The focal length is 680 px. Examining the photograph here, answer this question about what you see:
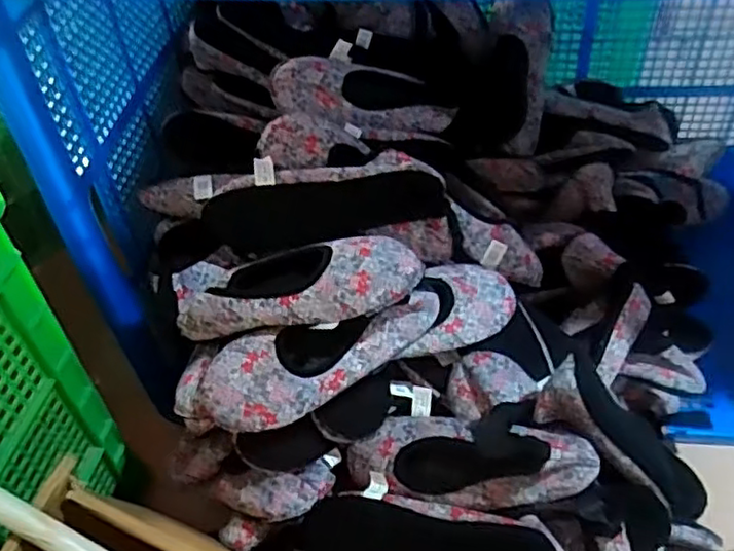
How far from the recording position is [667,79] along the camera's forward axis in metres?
1.181

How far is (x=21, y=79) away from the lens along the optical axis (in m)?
0.653

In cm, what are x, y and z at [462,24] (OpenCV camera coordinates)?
(14.5, -38.4, 104.5)

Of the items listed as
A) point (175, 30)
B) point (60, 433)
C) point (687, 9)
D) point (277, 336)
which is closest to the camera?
point (277, 336)

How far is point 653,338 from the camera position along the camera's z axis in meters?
0.857

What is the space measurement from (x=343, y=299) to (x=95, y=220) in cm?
34.5

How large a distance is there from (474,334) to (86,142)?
0.486 meters

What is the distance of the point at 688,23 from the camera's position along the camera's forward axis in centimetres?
112.7

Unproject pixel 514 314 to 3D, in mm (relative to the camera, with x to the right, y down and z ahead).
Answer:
(172, 45, 799)

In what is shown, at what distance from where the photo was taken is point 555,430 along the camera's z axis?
2.182ft

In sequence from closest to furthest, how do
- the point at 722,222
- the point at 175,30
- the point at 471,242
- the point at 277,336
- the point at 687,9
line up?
the point at 277,336 → the point at 471,242 → the point at 175,30 → the point at 687,9 → the point at 722,222

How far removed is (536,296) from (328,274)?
16.51 inches

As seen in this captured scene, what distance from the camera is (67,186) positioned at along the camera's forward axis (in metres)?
0.742

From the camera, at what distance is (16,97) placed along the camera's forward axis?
65.3 cm

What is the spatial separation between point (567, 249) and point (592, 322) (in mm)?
103

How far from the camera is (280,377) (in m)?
0.663

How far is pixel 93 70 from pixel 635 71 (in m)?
0.874

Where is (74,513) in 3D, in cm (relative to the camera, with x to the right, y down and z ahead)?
(-27.9, 22.7, 65.2)

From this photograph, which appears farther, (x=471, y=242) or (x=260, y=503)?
(x=471, y=242)

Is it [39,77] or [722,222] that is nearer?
[39,77]

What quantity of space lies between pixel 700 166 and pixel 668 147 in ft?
0.244

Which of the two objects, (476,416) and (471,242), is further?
(471,242)

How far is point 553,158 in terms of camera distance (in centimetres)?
105.1
